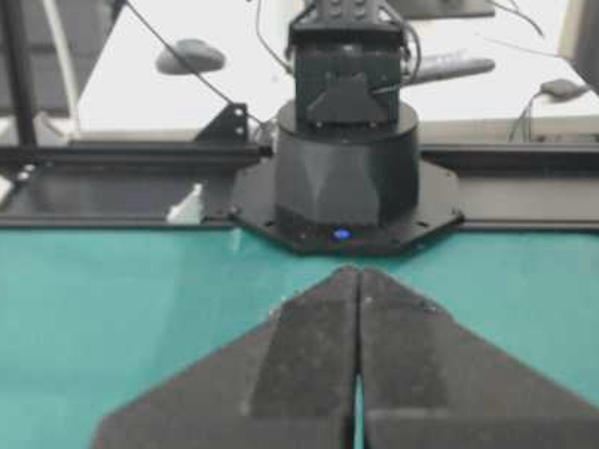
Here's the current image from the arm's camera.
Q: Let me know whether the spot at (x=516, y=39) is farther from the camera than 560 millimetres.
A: Yes.
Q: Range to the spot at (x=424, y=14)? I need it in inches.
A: 56.6 inches.
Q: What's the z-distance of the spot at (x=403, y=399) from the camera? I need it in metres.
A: 0.105 metres.
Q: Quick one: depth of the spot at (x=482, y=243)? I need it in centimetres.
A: 79.9 centimetres.
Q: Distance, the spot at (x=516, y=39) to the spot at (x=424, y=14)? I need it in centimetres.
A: 16.0 centimetres.
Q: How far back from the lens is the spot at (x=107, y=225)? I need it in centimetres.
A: 81.9 centimetres.
